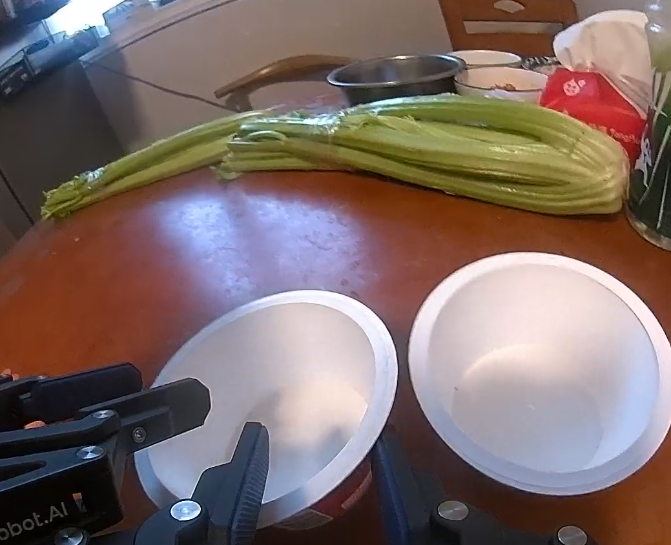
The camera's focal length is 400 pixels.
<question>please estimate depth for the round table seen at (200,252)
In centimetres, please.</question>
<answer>~33cm</answer>
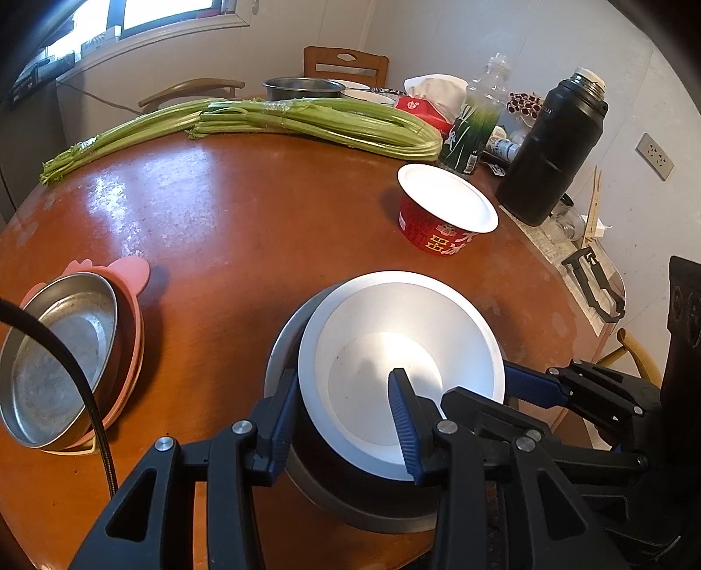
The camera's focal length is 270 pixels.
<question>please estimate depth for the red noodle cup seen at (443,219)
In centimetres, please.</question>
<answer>~20cm</answer>
